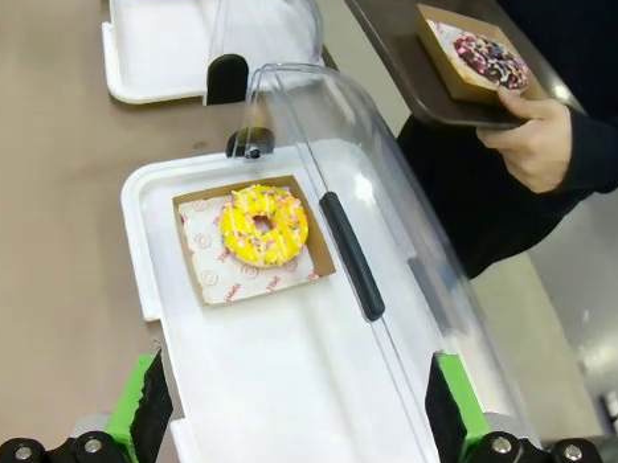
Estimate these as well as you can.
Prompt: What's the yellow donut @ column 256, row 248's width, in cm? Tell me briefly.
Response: roughly 9.2 cm

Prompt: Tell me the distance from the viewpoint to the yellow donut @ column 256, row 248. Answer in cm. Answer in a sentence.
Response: The depth is 49.0 cm.

